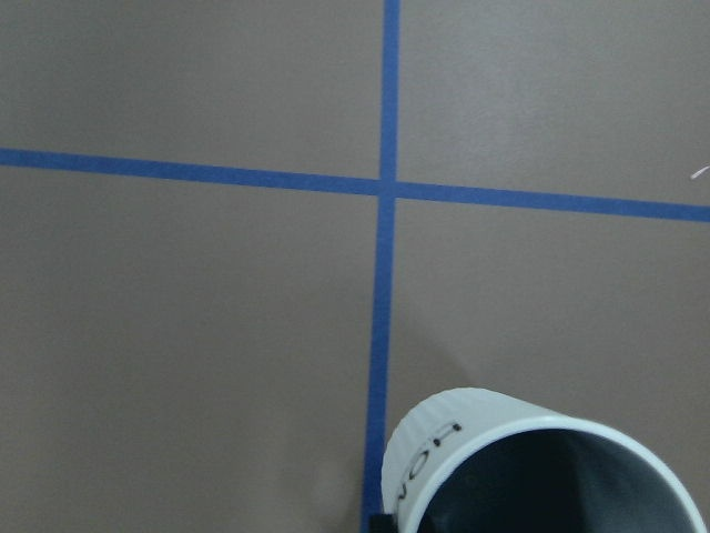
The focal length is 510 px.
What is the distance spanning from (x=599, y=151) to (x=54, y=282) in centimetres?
31.4

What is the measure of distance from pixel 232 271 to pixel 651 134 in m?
0.260

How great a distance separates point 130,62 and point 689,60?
34.1cm

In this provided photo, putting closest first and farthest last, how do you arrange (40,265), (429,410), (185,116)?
(429,410) < (40,265) < (185,116)

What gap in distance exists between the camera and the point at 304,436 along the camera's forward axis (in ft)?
0.862

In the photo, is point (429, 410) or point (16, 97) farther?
point (16, 97)

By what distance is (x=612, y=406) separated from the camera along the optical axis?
27.6cm

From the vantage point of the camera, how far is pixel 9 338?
263 mm

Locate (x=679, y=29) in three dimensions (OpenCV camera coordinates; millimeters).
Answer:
(205, -149, 324)

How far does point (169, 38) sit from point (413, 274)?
0.199 m

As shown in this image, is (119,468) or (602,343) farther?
(602,343)

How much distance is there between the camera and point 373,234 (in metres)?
0.286

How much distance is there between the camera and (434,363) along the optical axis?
10.79 inches

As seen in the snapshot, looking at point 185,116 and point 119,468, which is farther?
point 185,116

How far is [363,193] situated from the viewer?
0.951 ft

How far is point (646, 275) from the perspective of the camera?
291 mm

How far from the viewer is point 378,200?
29.0 centimetres

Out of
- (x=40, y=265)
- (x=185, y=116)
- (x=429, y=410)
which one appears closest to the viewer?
(x=429, y=410)

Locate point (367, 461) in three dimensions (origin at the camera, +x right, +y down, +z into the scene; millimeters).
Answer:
(6, 101, 263)

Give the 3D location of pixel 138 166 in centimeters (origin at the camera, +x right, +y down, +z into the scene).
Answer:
(-12.1, -5.5, 28.5)

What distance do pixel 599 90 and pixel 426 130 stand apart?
111mm

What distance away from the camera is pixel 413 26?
1.028ft

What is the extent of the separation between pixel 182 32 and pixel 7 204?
0.453 ft
